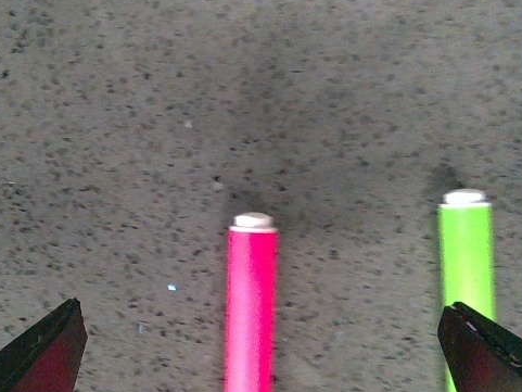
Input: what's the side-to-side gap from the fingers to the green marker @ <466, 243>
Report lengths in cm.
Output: 7.2 right
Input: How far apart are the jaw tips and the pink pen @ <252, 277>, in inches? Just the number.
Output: 1.4
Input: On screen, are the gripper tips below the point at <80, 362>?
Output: no
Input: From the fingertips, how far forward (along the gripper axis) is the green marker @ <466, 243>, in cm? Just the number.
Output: 4.1
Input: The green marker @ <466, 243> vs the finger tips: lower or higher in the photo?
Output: higher
